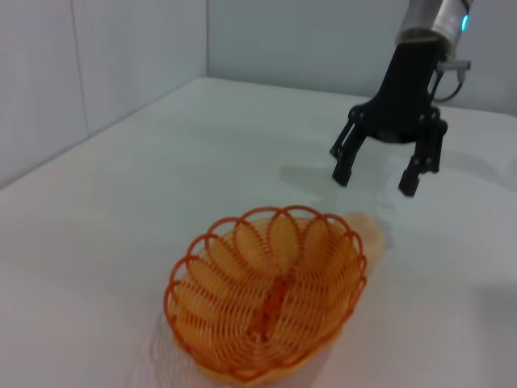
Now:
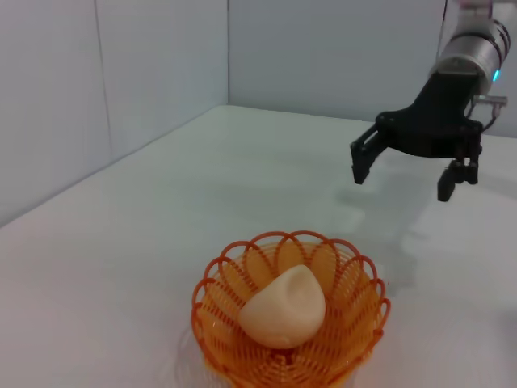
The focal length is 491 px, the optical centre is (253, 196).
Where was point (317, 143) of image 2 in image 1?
[297, 118]
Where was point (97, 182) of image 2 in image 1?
[72, 156]
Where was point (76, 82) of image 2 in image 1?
[49, 53]
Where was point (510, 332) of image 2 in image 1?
[481, 307]
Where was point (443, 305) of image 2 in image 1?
[417, 281]
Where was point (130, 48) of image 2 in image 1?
[105, 17]
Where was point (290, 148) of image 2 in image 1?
[270, 123]
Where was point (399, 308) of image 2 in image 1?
[374, 284]
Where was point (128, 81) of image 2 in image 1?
[104, 52]
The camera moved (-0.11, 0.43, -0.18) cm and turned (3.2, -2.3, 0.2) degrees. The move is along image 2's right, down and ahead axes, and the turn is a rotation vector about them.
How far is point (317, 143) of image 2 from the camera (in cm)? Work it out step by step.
Match in image 1: (297, 118)
Lens distortion: small
Without the rotation = (297, 118) rotated by (-3.2, 2.3, -0.2) degrees = (316, 145)
Parallax in y = 145 - 143 = 2 px, too small to triangulate
Depth ~ 80.8 cm
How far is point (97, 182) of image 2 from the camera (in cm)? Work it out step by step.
Match in image 1: (72, 156)
Lens distortion: small
Without the rotation = (72, 156) rotated by (-3.2, 2.3, -0.2) degrees = (94, 184)
Parallax in x = 94 - 97 = -3 px, too small to triangulate
Depth ~ 66.0 cm
